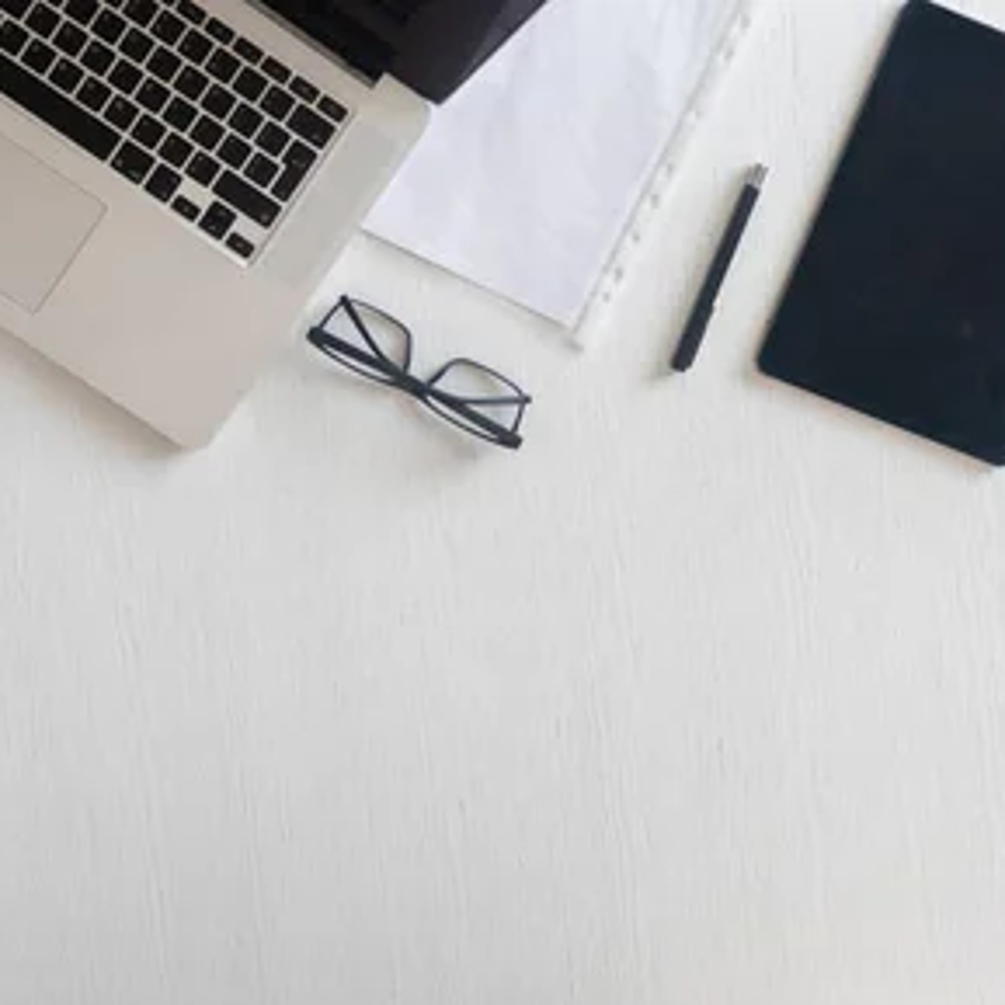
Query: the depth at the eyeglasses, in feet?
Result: 5.2 feet
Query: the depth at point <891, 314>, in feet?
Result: 5.3 feet
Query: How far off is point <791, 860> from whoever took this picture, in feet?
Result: 5.4 feet
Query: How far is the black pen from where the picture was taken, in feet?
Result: 5.3 feet
